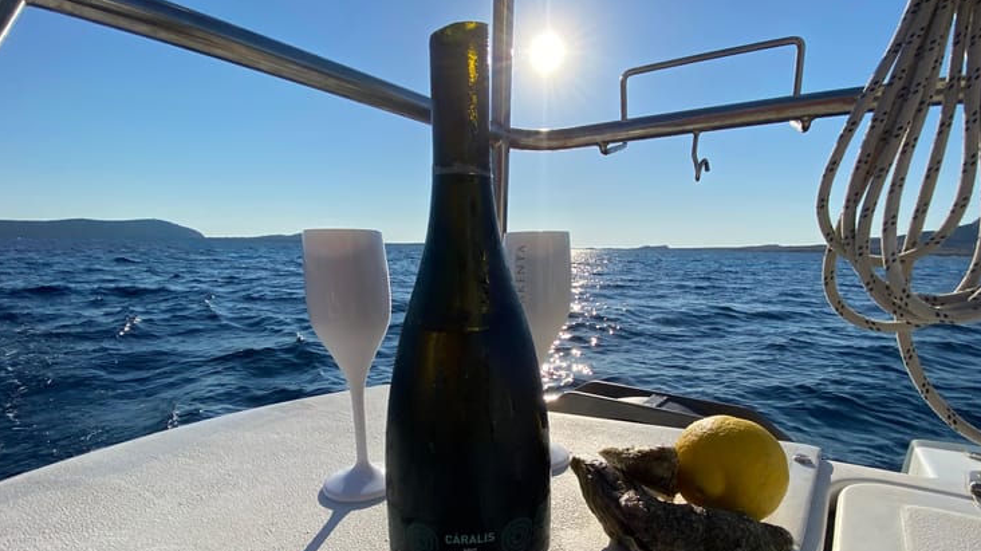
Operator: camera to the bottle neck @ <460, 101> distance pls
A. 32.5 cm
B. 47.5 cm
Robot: A.
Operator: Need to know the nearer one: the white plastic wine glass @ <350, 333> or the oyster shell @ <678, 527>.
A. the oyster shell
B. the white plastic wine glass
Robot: A.
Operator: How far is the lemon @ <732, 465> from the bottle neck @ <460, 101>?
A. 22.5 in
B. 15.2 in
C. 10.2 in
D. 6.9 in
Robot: C.
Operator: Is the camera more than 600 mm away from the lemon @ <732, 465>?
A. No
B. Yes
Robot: A.
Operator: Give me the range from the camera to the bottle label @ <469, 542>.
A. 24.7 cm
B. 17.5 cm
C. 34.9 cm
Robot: C.
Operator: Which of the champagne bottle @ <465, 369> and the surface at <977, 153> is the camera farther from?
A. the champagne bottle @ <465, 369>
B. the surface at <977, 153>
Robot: B.
